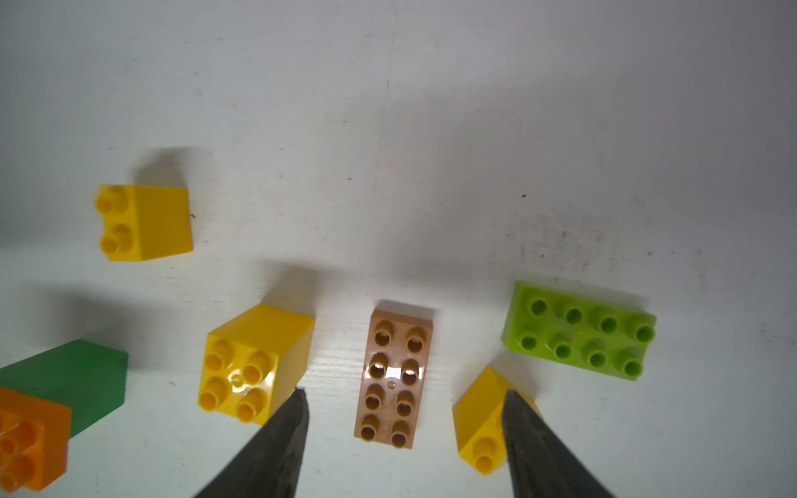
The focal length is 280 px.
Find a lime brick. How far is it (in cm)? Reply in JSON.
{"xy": [580, 329], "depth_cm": 13.6}
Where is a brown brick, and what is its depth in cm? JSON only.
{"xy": [394, 375], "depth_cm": 14.4}
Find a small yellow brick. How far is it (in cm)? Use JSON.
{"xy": [479, 417], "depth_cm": 13.1}
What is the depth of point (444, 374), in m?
0.154
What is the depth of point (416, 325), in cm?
14.0
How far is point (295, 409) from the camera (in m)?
0.086
